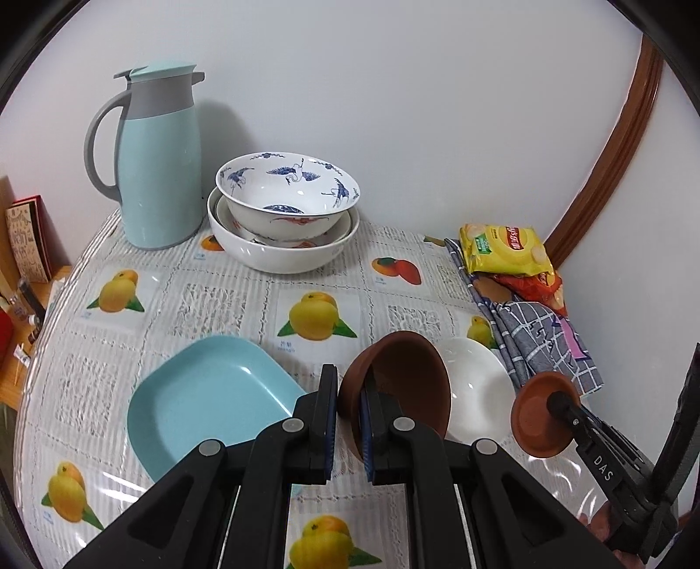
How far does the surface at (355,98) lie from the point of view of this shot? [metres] 0.307 m
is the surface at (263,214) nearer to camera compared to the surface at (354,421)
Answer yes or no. No
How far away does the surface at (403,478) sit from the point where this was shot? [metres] 0.062 m
